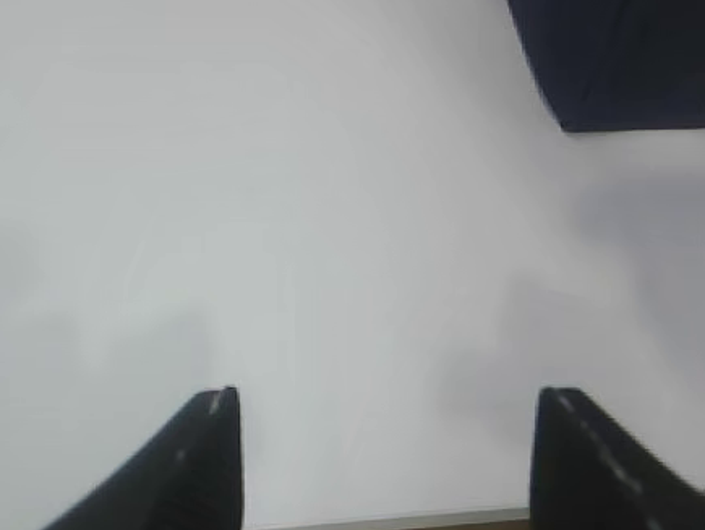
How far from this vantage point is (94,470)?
11.12 inches

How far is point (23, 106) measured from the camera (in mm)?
386

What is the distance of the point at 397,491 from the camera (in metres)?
0.277

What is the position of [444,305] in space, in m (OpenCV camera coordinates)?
(0.037, 0.016, 0.321)

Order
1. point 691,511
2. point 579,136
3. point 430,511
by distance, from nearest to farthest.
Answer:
point 691,511 < point 430,511 < point 579,136

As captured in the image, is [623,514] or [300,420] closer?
[623,514]

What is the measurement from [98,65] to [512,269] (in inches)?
9.12

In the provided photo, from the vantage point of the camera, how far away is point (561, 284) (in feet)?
1.072

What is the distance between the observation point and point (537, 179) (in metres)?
0.360

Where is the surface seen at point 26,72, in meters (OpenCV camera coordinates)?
(-0.162, -0.096, 0.400)

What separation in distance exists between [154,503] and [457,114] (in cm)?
31.6

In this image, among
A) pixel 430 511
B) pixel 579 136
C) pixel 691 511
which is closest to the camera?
pixel 691 511

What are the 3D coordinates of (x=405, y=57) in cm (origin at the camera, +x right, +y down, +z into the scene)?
(2.8, -10.7, 40.8)

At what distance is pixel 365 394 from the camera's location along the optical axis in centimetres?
29.9

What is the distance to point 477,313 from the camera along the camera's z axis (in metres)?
0.319

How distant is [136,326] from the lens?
316 mm

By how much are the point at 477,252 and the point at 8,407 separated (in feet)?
0.625

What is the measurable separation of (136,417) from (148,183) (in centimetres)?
11.2

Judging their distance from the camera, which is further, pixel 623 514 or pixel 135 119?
pixel 135 119

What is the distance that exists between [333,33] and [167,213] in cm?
14.1

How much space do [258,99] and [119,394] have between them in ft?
0.533

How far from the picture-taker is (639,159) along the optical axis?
1.204ft
